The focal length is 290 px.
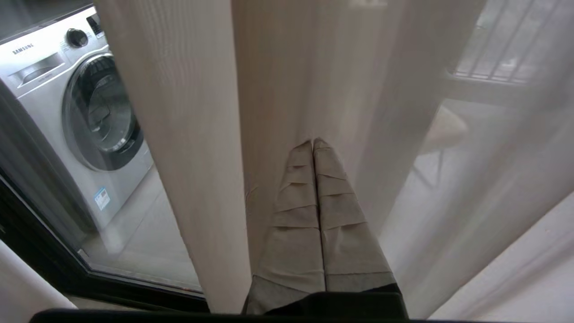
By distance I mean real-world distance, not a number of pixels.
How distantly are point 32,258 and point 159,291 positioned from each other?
0.407 metres

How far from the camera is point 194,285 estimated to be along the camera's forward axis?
3.623 ft

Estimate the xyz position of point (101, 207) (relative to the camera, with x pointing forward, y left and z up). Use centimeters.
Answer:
(122.2, 78.4, -17.9)

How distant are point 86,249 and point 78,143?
0.474m

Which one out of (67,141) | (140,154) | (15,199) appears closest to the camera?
(15,199)

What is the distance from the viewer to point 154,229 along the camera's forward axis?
131.1 cm

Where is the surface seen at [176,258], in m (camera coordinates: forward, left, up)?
(1.217, 0.462, -0.392)

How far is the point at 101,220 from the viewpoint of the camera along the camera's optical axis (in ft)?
4.061

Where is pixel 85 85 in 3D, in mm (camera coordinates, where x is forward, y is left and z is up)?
(1024, 714, 285)

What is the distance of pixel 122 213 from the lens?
1359 millimetres

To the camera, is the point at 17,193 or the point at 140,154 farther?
the point at 140,154

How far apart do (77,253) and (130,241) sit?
0.259 m

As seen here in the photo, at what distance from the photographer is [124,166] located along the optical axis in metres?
1.309

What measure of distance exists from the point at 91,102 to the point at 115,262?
2.112ft

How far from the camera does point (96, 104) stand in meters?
1.092

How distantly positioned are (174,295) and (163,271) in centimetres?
16.9

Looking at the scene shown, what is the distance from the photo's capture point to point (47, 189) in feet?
3.211

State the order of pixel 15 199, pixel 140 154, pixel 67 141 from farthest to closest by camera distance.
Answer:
pixel 140 154
pixel 67 141
pixel 15 199

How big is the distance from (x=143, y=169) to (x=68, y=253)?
0.571 meters

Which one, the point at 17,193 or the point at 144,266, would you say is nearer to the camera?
the point at 17,193

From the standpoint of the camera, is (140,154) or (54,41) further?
(140,154)

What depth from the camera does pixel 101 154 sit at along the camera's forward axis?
1140 mm

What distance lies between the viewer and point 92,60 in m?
1.039
